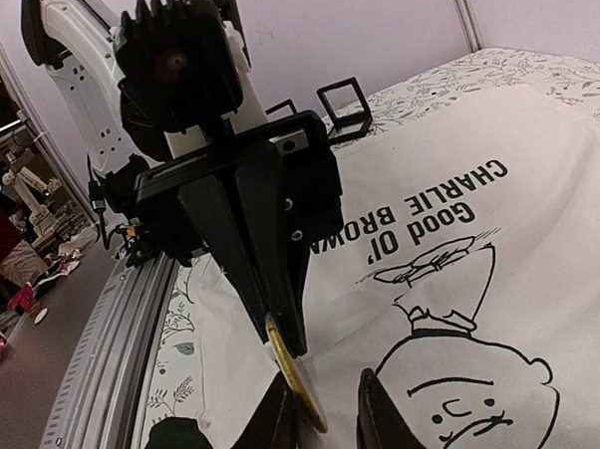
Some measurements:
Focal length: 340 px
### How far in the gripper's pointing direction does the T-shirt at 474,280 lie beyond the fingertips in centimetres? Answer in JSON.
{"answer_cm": 10.7}

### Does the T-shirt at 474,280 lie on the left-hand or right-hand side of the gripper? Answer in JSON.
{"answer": "right"}

